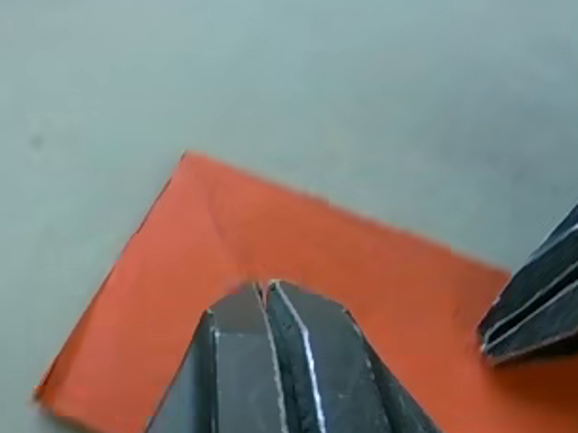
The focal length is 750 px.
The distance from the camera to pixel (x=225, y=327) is 76 mm.
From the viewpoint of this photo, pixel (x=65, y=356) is 144 mm away.
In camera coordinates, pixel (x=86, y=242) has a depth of 164 mm.
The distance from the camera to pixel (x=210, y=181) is 179 mm.
